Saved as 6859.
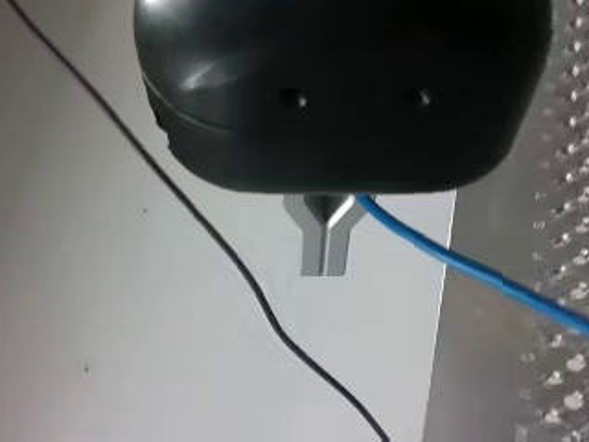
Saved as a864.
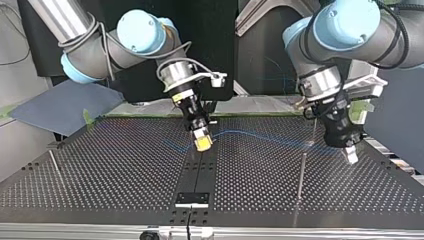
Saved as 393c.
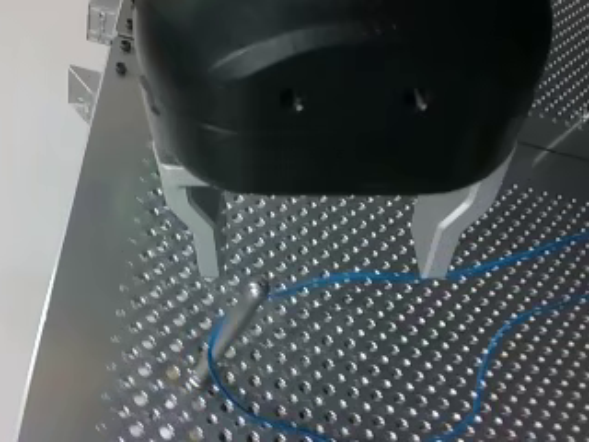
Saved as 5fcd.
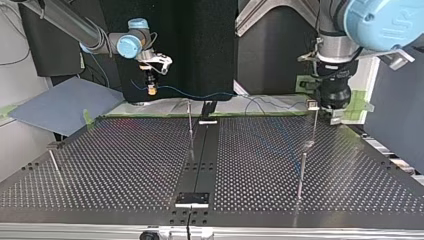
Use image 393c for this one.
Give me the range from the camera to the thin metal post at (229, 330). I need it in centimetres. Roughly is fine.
32

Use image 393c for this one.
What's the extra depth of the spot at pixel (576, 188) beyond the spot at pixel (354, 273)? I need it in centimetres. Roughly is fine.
17

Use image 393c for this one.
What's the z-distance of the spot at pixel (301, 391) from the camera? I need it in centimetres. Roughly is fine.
42

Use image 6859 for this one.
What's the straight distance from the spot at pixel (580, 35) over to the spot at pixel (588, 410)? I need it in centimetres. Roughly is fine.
24

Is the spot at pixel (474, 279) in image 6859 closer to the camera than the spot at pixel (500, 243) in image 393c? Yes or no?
yes

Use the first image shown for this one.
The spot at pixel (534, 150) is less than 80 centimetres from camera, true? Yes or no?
yes

